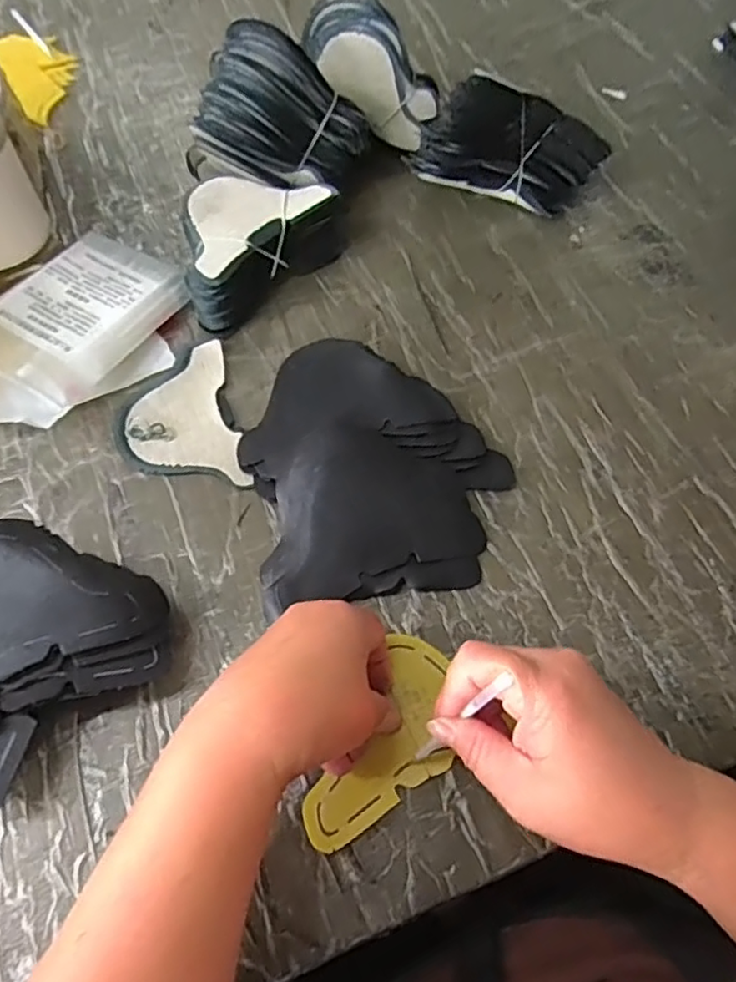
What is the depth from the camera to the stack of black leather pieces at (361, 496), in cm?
43.7
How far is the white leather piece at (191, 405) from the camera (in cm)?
46.0
